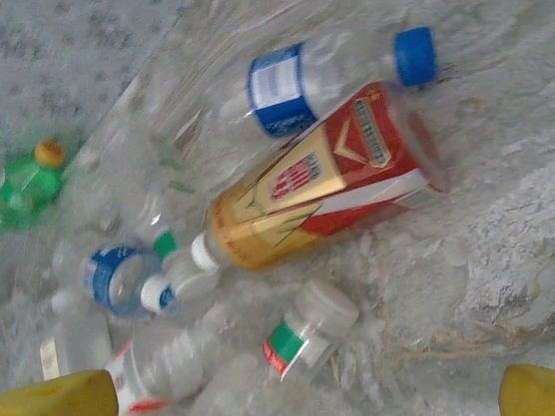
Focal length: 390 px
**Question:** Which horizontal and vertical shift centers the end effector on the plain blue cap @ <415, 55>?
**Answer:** right: 0.062 metres / up: 0.073 metres

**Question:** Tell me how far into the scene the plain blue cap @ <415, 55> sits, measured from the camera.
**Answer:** 0.217 metres

